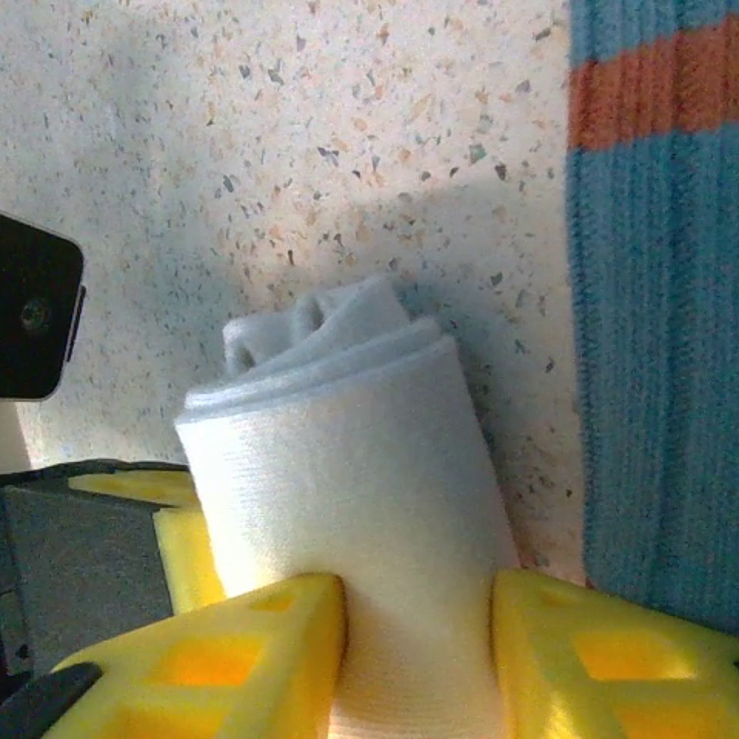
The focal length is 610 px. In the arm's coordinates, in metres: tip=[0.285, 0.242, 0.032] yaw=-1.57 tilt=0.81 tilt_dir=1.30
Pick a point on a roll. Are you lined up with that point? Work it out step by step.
Roll: at (354, 462)
Going straight down, the gripper lands at: (411, 599)
Offset right in the picture ≈ -0.003 m
Offset up in the picture ≈ 0.024 m
Picture right, in the arm's axes = (cos(yaw), sin(yaw)) = (cos(-1.57), sin(-1.57)) = (0.001, -1.000)
Picture up, in the arm's axes = (-sin(yaw), cos(yaw)) = (1.000, 0.001)
Move = offset right · picture right + offset up · picture up = -0.003 · (0.001, -1.000) + 0.024 · (1.000, 0.001) = (0.024, 0.003) m
Goal = tip + move = (0.285, 0.242) + (0.024, 0.003) = (0.309, 0.245) m
Length of the move = √(0.024² + 0.003²) = 0.024 m
Lined up (within 0.02 m)? 0.024 ≥ 0.02, so no
